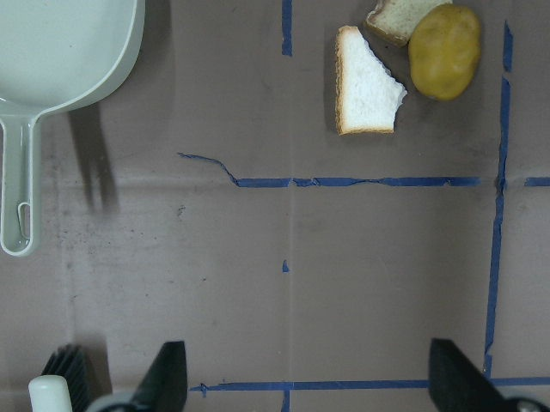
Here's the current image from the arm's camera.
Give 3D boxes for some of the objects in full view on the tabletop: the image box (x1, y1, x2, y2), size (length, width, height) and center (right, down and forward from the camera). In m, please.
yellow potato: [408, 4, 481, 100]; [0.086, 0.064, 0.048]; [0.164, -0.151, 0.399] m

